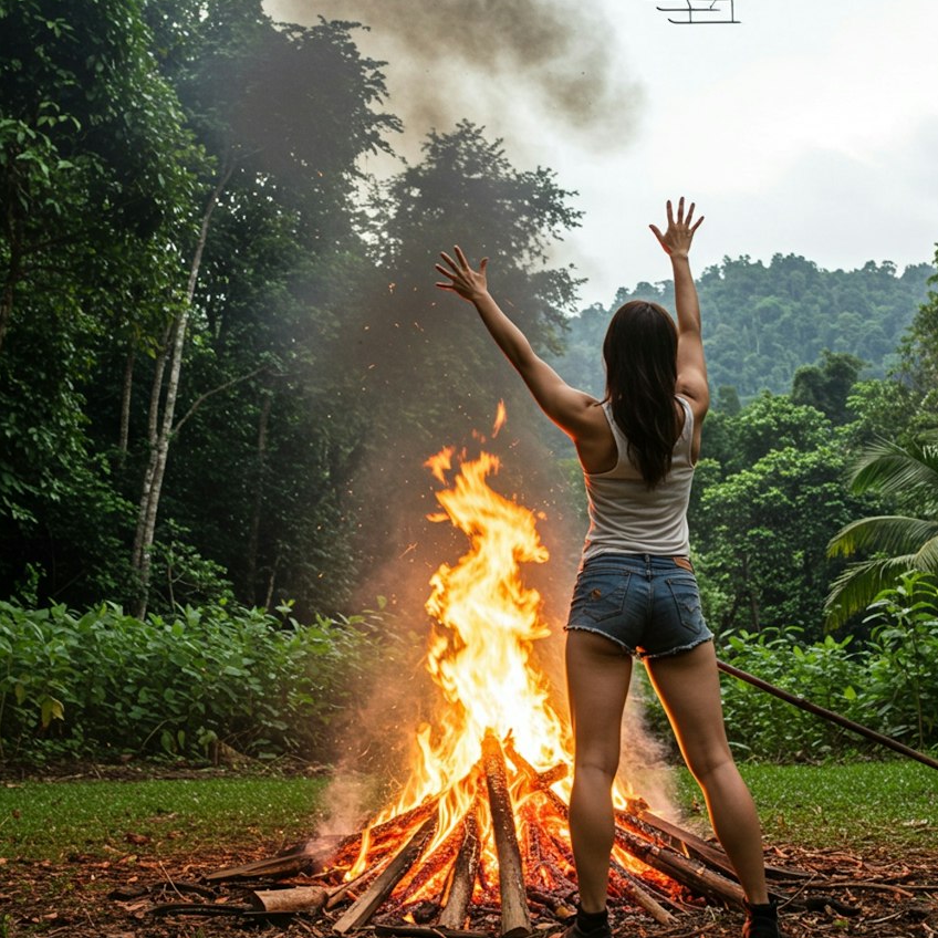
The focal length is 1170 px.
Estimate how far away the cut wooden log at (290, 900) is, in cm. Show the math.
Edge pixels: (250, 900), (329, 896)
Real size ≈ 28.5 cm
Apparent size = √((329 - 250)² + (900 - 896)²) = 79 px
Depth = focal length × real size / apparent size = 1170 × 28.5 / 79 = 422.1 cm
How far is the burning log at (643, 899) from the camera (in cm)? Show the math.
Edge pixels: (611, 868), (673, 925)
Real size ≈ 32.0 cm
Apparent size = √((673 - 611)² + (925 - 868)²) = 84 px
Depth = focal length × real size / apparent size = 1170 × 32.0 / 84 = 445.7 cm
